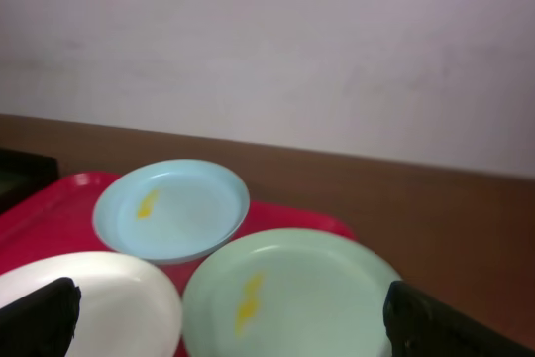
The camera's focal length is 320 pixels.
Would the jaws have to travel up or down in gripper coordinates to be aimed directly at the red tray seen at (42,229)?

For pointing at the red tray seen at (42,229), the required vertical shift in the tool frame is down.

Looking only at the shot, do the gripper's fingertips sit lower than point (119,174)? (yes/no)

Yes.

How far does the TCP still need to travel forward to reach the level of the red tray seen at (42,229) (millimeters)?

Roughly 260mm.

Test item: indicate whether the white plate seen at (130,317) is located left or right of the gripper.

It's left for the white plate seen at (130,317).

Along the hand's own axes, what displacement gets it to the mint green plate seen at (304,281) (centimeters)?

Go 7.0cm to the right, 14.7cm down and 16.7cm forward.

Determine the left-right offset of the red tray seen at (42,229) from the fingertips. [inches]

Something like 9.2in to the left.

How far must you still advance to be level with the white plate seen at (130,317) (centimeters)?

Around 13.1cm forward.

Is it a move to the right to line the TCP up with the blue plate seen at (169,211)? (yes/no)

no

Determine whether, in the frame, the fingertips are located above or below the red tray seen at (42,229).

The fingertips appear below the red tray seen at (42,229) in the frame.

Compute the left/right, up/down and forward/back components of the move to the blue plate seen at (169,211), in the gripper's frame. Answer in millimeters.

The hand-frame displacement from the fingertips to the blue plate seen at (169,211) is 78mm to the left, 139mm down and 283mm forward.

